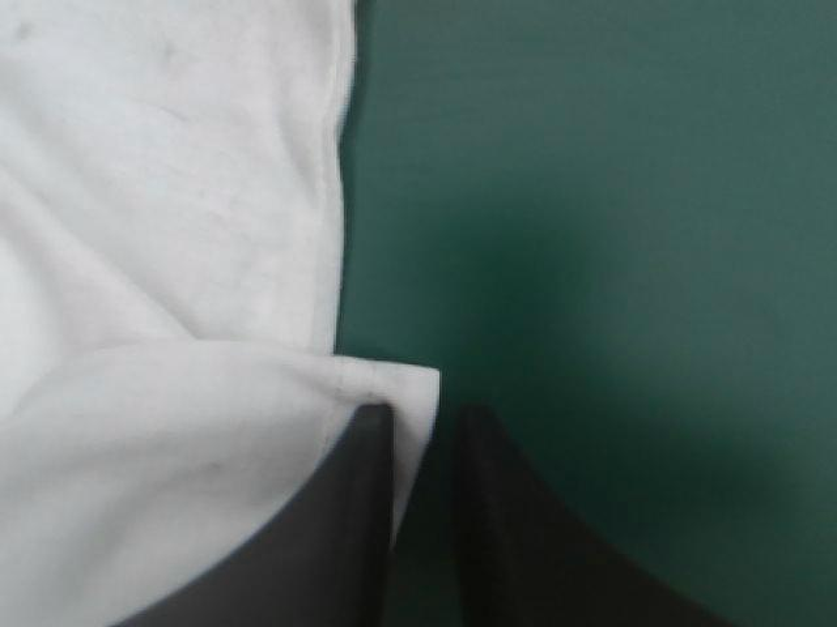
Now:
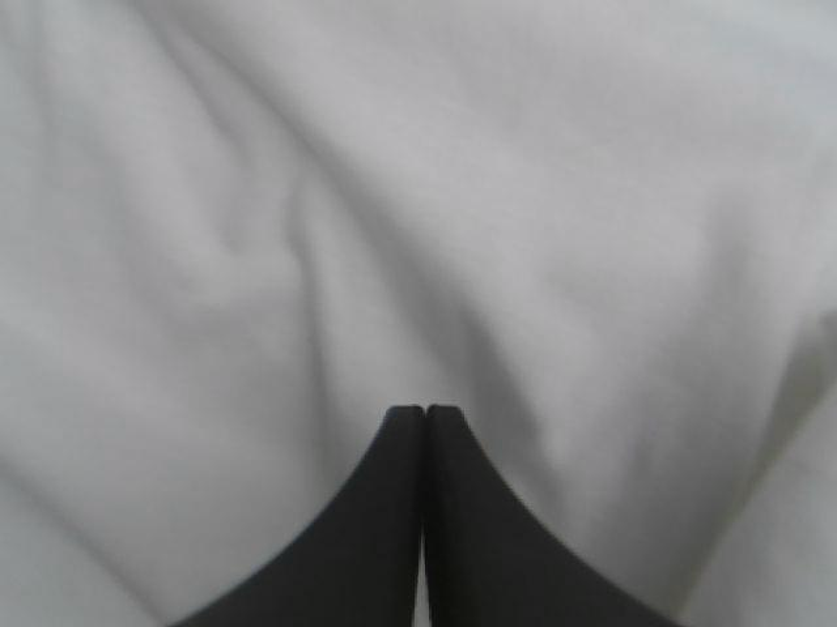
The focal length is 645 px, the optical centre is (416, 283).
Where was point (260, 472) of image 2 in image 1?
out of view
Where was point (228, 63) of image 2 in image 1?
out of view
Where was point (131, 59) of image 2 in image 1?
out of view
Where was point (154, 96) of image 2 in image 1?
out of view
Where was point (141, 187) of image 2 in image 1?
out of view
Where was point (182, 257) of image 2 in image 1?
out of view
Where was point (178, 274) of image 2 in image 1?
out of view
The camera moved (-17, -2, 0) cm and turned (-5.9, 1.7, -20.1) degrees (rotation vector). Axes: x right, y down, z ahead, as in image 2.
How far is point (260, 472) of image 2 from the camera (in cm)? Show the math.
Same point in image 1: out of view, so can't triangulate
Estimated depth ~ 15.5 cm
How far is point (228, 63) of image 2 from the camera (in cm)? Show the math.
Same point in image 1: out of view, so can't triangulate
Estimated depth ~ 13.1 cm
